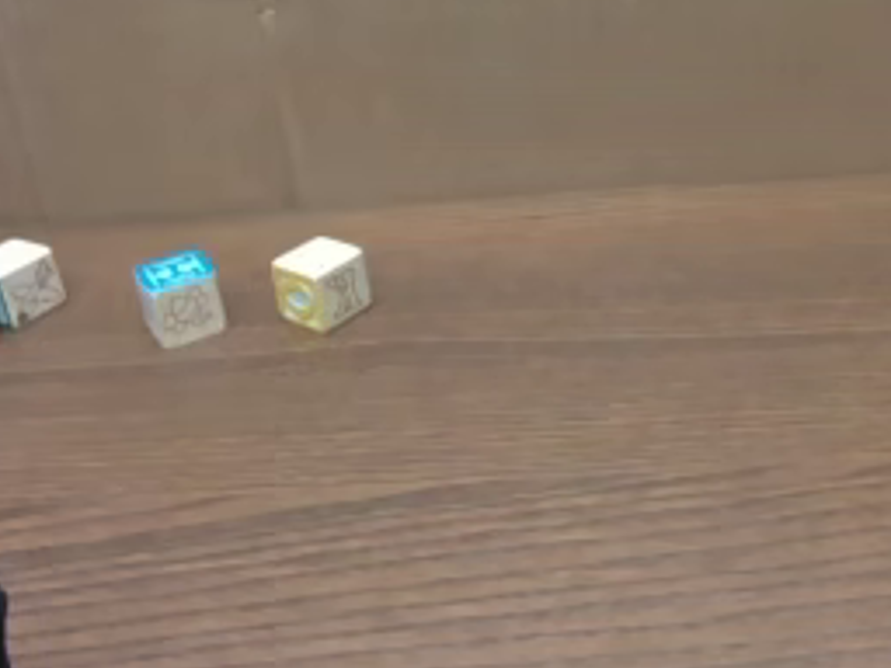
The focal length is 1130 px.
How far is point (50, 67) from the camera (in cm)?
61.6
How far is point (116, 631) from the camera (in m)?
0.353
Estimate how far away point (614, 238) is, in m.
0.585
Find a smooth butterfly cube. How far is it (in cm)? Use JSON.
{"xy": [179, 290], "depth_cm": 50.1}
